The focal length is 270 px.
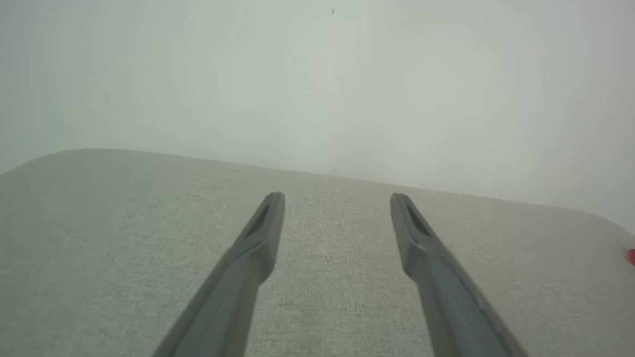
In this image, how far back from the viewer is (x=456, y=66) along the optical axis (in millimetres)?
543

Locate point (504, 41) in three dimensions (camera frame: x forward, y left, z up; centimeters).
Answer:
(52.5, -38.3, 28.1)

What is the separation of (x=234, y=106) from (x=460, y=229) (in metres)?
0.473

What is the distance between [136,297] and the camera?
7.52 inches

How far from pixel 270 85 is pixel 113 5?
0.297 meters

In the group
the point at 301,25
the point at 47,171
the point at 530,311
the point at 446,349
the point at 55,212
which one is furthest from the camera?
the point at 301,25

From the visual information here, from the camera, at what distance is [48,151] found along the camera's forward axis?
570mm

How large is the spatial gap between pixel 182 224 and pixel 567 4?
2.578ft

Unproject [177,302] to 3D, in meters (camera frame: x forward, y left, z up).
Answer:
(0.192, 0.104, -0.092)

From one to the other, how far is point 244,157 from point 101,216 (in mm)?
357

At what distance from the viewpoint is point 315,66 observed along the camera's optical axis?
1.747 ft

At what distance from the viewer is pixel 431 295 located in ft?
0.227

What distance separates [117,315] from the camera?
17.8 centimetres

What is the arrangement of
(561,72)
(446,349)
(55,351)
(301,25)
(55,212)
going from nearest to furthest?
(446,349) < (55,351) < (55,212) < (301,25) < (561,72)

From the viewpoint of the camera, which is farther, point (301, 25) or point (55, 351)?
point (301, 25)

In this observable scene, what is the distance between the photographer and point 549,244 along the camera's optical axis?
34.4 centimetres

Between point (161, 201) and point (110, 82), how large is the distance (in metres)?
0.387

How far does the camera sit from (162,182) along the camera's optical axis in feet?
1.091

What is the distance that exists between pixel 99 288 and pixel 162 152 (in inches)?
17.79

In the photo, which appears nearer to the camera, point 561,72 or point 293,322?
point 293,322

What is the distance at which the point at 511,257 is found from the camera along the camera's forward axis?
299 mm

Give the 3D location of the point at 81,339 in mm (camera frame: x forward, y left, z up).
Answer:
(161, 152, -103)

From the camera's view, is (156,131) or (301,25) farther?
(156,131)
